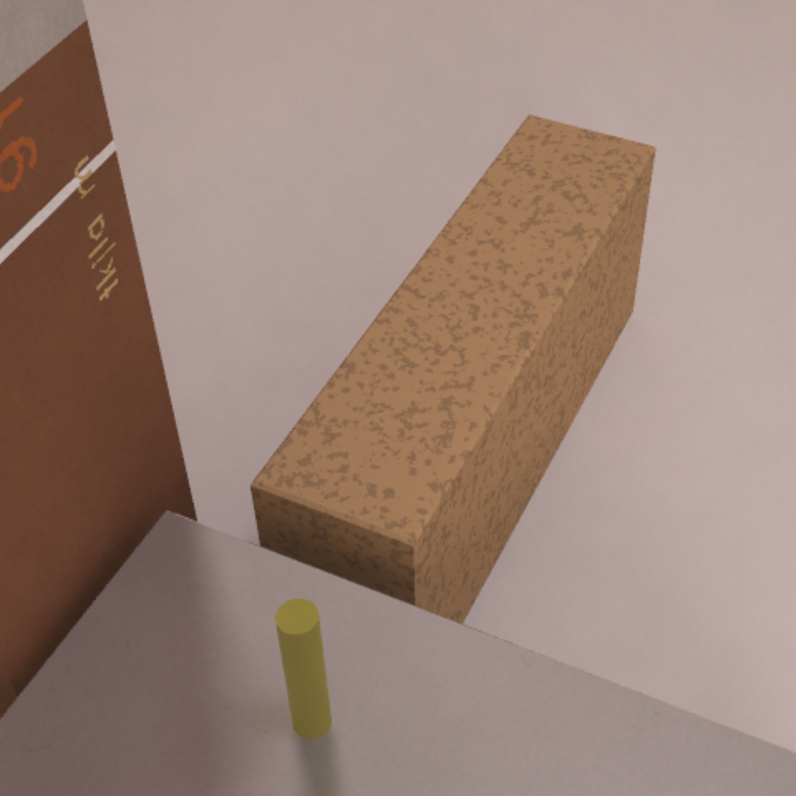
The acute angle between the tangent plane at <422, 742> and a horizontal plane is 0 degrees.
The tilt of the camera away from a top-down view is 44 degrees.
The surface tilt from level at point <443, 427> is 0 degrees.
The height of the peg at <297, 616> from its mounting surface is 3 cm.
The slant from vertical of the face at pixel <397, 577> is 0 degrees.
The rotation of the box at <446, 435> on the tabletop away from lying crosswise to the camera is 64 degrees.
